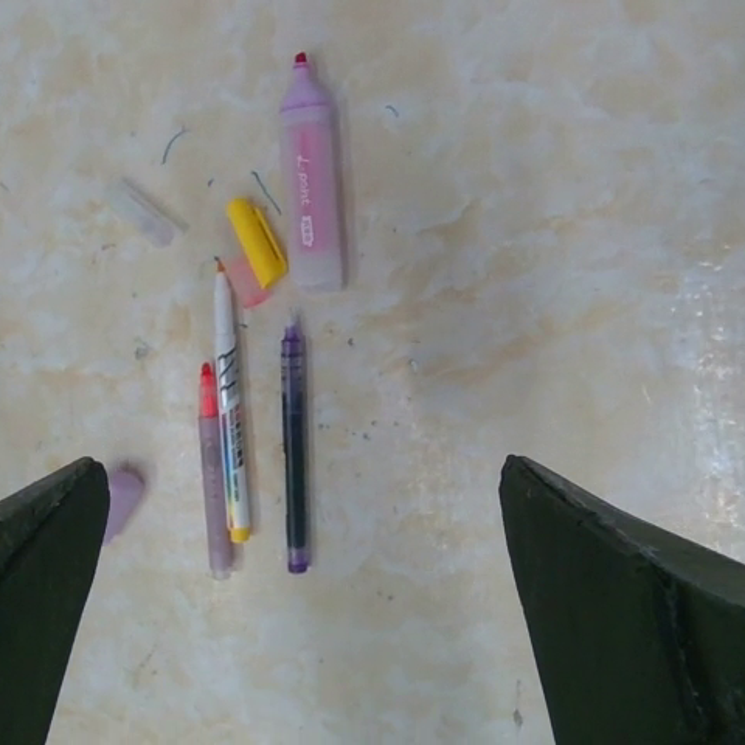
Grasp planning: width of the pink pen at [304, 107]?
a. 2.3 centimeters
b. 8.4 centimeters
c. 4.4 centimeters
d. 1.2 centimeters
a. 2.3 centimeters
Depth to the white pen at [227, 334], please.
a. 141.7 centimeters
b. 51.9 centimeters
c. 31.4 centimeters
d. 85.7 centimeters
c. 31.4 centimeters
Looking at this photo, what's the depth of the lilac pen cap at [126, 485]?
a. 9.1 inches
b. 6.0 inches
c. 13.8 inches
c. 13.8 inches
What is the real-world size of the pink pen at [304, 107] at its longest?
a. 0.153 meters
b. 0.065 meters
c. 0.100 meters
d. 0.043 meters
c. 0.100 meters
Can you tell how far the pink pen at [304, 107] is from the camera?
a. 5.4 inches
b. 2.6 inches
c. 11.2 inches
c. 11.2 inches
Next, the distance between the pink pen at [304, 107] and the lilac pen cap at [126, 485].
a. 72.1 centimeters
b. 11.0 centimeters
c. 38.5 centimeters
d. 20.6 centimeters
d. 20.6 centimeters
